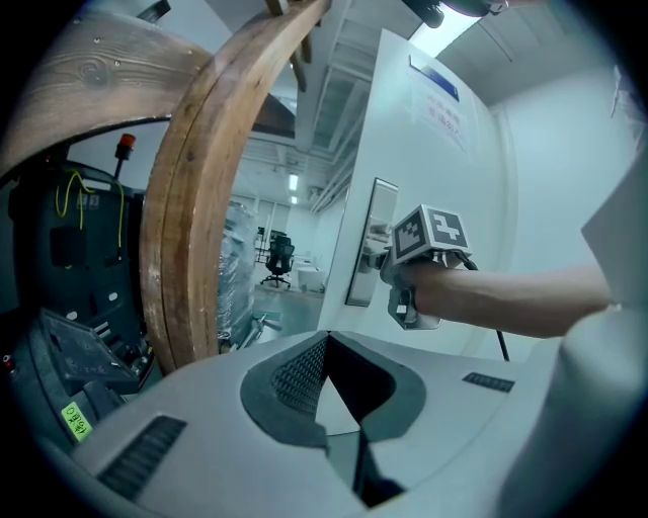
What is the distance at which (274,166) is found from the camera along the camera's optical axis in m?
2.975

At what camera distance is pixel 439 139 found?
13.93 inches

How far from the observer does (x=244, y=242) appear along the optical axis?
0.846m

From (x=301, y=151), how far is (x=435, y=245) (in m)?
2.783

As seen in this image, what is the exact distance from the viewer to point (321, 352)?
0.092m

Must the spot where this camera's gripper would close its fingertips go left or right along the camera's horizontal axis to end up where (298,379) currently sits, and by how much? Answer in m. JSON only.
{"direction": "left", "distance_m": 0.023}

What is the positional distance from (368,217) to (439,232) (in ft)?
0.656

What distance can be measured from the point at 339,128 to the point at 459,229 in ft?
7.372

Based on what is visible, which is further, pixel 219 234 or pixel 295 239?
pixel 295 239

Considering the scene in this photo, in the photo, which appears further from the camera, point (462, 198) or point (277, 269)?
point (277, 269)

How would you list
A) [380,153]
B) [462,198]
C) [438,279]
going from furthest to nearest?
[462,198] → [380,153] → [438,279]

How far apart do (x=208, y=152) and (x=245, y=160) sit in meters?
3.587

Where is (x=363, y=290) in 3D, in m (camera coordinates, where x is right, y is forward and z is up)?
(0.094, 0.368, -0.081)

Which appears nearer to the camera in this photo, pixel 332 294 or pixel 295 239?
pixel 332 294

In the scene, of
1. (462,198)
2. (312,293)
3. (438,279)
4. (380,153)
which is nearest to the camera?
(438,279)

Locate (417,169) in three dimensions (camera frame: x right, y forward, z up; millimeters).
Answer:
(253, 353, 246)

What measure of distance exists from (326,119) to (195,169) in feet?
6.725

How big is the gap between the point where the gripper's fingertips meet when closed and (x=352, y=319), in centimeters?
29.9

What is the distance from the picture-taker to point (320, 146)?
209.8 cm

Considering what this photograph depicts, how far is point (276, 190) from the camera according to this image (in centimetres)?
325.5

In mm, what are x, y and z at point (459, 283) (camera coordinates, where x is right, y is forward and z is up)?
(163, 152, -32)

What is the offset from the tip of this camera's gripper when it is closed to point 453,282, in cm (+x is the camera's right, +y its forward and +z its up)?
(15.0, 4.7, 2.3)

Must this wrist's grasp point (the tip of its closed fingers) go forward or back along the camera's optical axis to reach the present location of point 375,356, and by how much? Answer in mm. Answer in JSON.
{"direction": "back", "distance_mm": 40}

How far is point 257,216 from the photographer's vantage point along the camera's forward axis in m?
1.026

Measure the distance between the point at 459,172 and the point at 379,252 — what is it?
1.436 ft

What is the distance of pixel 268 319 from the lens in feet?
4.897

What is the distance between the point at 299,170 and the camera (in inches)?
115.25
